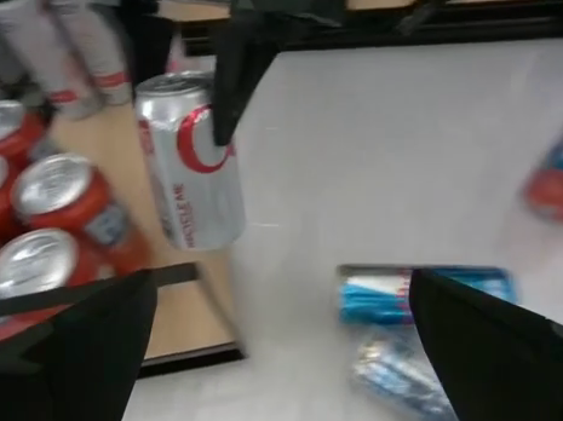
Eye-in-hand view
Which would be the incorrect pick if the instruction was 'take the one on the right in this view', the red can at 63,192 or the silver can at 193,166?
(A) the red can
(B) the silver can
A
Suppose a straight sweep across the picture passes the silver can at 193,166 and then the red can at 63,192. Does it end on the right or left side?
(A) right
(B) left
B
